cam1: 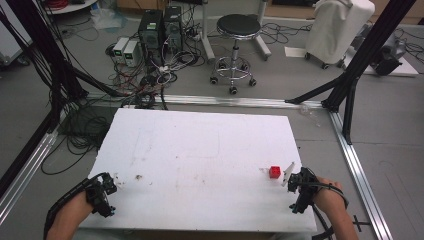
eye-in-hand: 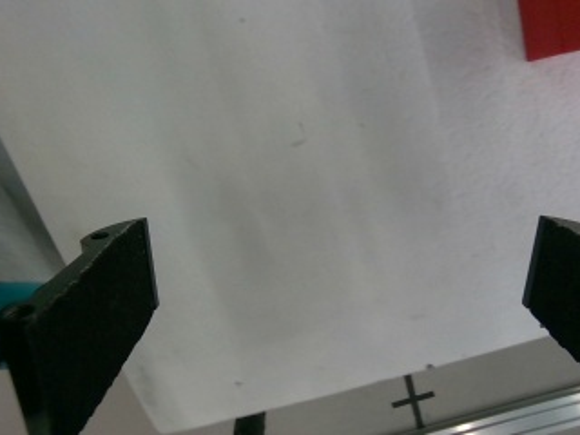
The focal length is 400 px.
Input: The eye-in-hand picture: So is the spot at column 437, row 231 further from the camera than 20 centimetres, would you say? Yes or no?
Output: No.
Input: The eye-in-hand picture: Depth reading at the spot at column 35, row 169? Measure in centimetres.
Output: The camera is 13.7 centimetres from the spot at column 35, row 169.
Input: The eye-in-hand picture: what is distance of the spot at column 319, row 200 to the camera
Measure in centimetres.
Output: Its depth is about 14.0 centimetres.
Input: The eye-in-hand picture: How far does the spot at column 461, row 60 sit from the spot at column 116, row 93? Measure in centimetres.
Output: Looks like 11.4 centimetres.
